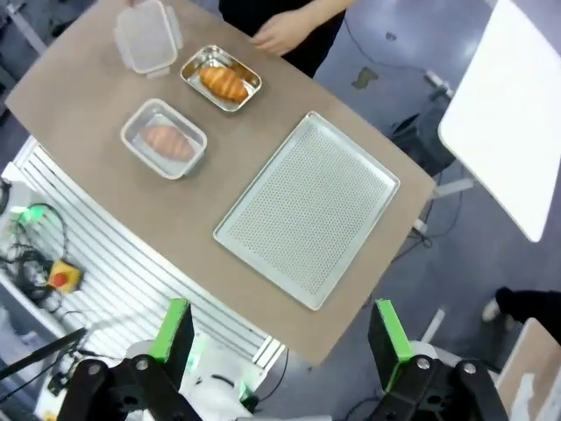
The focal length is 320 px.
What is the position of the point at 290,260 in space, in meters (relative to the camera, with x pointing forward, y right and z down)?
(0.746, 0.022, 0.102)

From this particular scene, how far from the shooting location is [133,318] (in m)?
0.802

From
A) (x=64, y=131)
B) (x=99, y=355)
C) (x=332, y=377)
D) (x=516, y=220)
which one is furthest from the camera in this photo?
(x=332, y=377)

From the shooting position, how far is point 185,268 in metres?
0.709

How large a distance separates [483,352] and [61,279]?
7.887 ft

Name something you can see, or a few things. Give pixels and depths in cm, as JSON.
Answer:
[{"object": "container", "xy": [164, 139], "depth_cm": 68.9}]

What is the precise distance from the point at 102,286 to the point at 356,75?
177.4 cm

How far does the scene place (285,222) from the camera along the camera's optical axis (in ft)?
2.473

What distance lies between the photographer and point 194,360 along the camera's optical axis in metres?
0.784

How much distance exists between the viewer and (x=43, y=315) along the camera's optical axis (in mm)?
729

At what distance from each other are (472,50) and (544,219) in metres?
1.860

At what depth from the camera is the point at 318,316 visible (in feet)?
2.445

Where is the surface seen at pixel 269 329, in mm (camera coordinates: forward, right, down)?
(724, -28, 267)

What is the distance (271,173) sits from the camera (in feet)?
2.494

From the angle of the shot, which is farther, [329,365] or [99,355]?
[329,365]

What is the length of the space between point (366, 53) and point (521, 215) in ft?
4.796

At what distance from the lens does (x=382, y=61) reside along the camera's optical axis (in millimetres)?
1858

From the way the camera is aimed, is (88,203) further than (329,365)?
No
